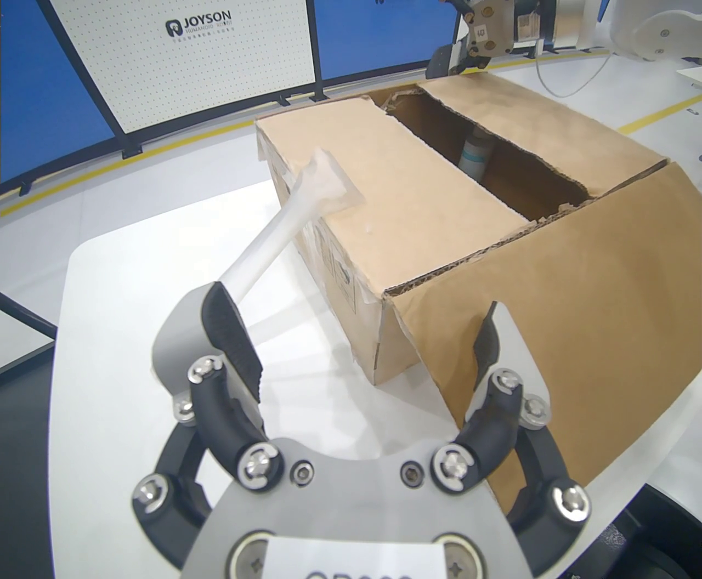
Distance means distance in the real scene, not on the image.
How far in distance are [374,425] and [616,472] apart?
0.731 feet

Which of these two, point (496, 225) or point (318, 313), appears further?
point (318, 313)

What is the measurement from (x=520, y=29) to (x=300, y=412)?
43.8cm

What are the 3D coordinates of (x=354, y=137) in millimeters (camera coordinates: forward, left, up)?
(216, 1, 127)

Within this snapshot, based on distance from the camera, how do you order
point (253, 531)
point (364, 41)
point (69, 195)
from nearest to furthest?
point (253, 531) → point (69, 195) → point (364, 41)

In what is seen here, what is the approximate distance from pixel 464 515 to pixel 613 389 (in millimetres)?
131

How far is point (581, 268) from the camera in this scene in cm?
13.5

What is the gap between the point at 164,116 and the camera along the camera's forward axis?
1.725 m

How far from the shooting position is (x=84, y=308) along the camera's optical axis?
0.317m

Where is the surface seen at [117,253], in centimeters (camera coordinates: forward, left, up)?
(37.0, 35.1, 5.5)

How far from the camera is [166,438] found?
23.8cm

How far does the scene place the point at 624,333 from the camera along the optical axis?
0.130 meters

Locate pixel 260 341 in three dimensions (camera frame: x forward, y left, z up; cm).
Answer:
(29.3, 10.6, -5.8)

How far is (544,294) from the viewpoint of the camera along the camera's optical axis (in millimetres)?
129

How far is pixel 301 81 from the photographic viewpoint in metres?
2.029

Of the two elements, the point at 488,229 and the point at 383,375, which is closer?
the point at 488,229

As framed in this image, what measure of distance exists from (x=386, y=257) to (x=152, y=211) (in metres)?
1.726

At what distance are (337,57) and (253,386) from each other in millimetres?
2704

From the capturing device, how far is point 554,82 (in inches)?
92.30

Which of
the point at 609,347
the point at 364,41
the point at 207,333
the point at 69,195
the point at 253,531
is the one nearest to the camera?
the point at 253,531

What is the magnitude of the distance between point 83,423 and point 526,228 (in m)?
0.419

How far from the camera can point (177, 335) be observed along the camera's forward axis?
0.270 feet

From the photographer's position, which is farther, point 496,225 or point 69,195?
point 69,195
